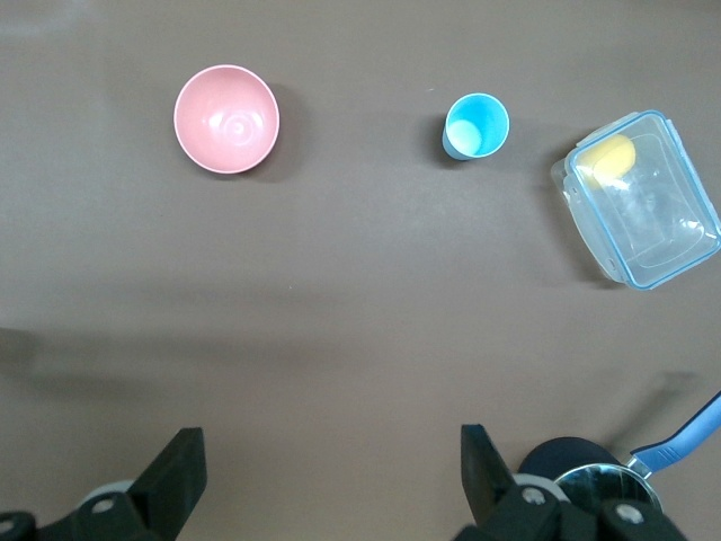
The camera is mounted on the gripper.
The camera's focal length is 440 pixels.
To push the brighter blue cup off the farther of the photo's left and right edges, which side of it do I poke, right or left?
Answer: right
Suppose I mirror this picture across its vertical axis. Would the brighter blue cup then appear on the right or left?
Answer: left
